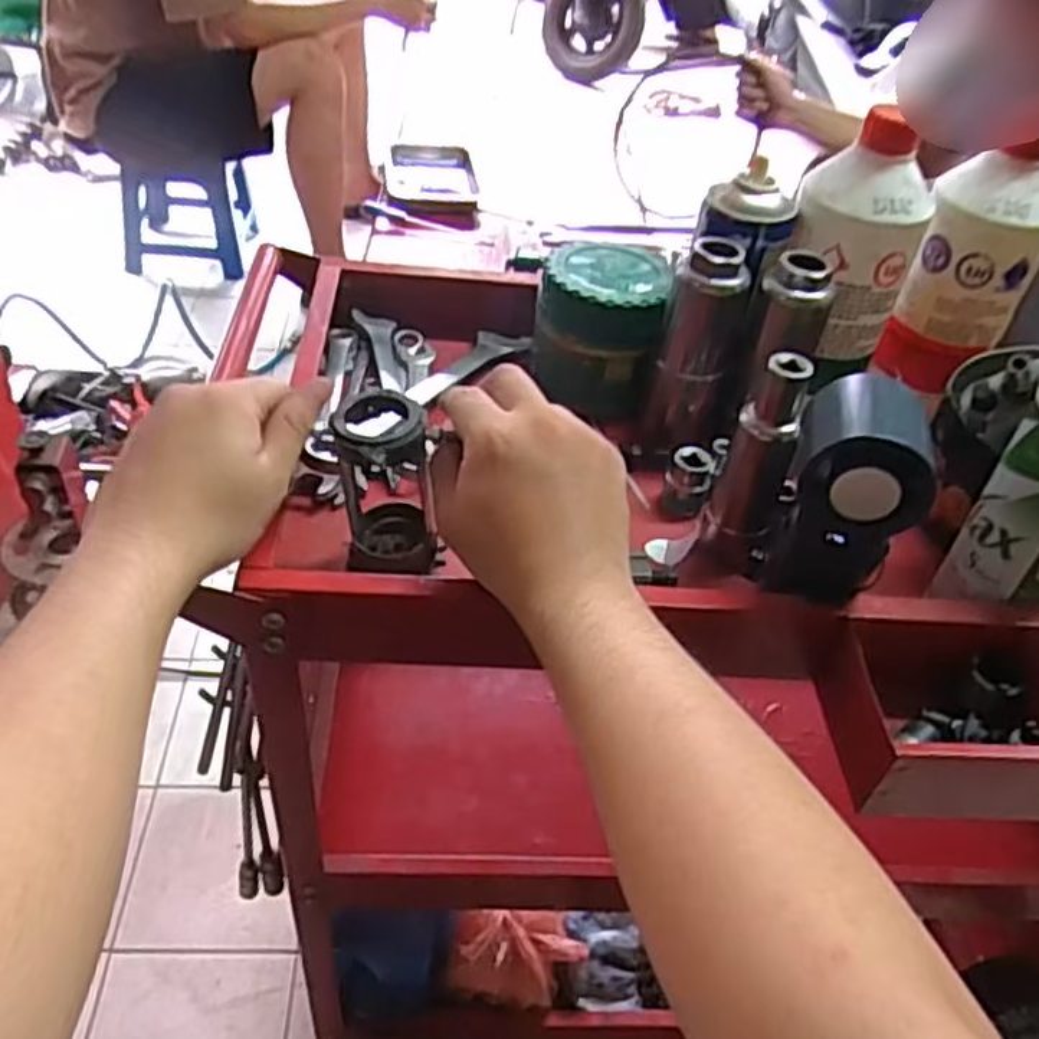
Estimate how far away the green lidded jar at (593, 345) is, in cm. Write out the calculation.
Opposite edges: (601, 243), (601, 426)
Real size ≈ 13.5 cm
Size in the image = 426 − 243 = 183 px
Focal length ≈ 920 px
Distance = focal length × real size ÷ size in the image = 920 × 13.5 ÷ 183 = 67.9 cm
